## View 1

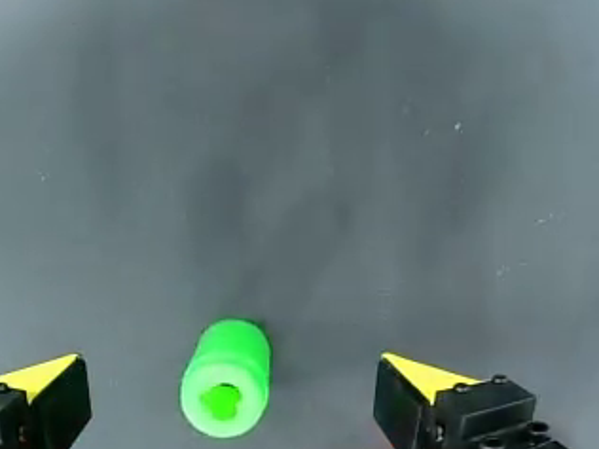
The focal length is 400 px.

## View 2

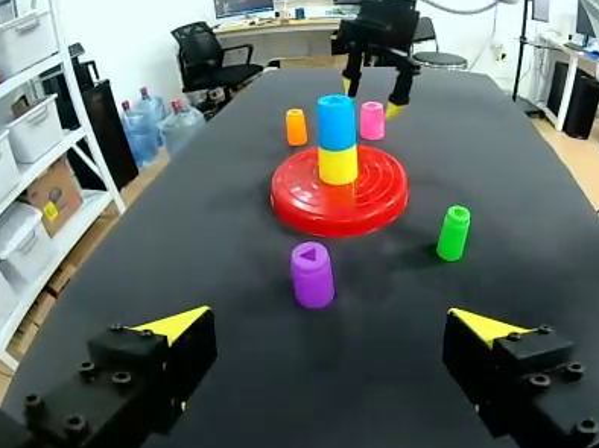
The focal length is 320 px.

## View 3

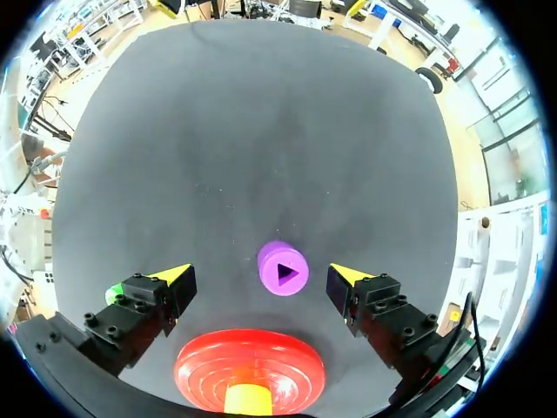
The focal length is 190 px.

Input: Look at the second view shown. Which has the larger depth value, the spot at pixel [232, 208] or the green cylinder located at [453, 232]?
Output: It's the spot at pixel [232, 208].
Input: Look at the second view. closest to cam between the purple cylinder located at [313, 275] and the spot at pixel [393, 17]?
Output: The purple cylinder located at [313, 275] is the nearer one.
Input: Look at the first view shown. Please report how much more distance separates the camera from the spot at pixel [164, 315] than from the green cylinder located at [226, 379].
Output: 5.2 cm, approximately.
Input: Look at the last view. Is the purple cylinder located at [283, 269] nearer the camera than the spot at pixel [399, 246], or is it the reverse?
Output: I'd say the purple cylinder located at [283, 269].
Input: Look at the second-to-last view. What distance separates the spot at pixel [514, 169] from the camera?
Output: 40.4 cm or so.
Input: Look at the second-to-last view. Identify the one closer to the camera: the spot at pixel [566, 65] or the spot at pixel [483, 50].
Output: The spot at pixel [566, 65].
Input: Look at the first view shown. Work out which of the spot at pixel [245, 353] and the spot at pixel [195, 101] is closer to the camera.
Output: That would be the spot at pixel [245, 353].
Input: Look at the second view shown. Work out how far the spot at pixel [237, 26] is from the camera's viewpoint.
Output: 259.9 cm or so.
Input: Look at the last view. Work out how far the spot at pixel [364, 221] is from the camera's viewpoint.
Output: Maybe 16.2 cm.
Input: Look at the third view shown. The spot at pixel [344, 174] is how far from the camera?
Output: The spot at pixel [344, 174] sits about 16.8 cm away.
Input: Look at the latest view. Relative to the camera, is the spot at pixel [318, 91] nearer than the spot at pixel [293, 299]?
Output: no
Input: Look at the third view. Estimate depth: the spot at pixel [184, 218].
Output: Its depth is about 15.9 cm.
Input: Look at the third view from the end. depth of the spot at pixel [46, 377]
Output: About 8.2 cm from the camera.
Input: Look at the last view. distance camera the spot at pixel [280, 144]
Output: About 17.1 cm from the camera.
